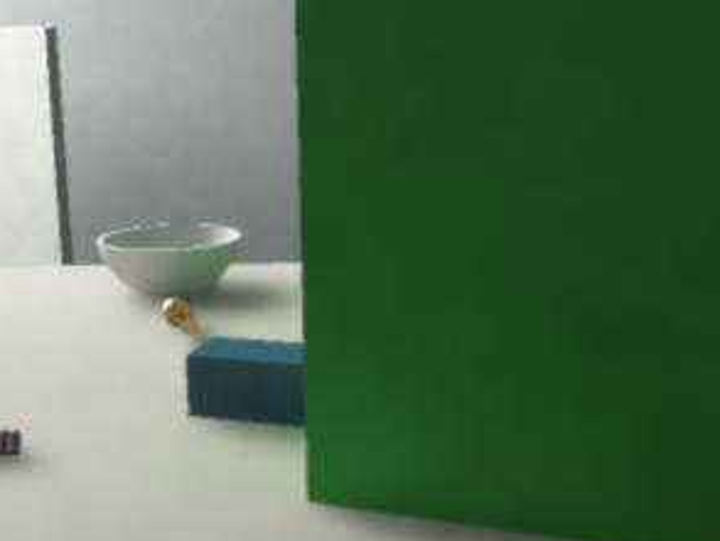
### Quick one: the bowl located at 170,266 or the block located at 246,382, which is farther out from the camera?
The bowl.

### The spot at pixel 522,458 — depth in cm? Round it.
42 centimetres.

### I need the actual distance from the block located at 246,382 to the spot at pixel 362,193, not the on-screen one. Report lengths in cm. Round it.
15 centimetres.

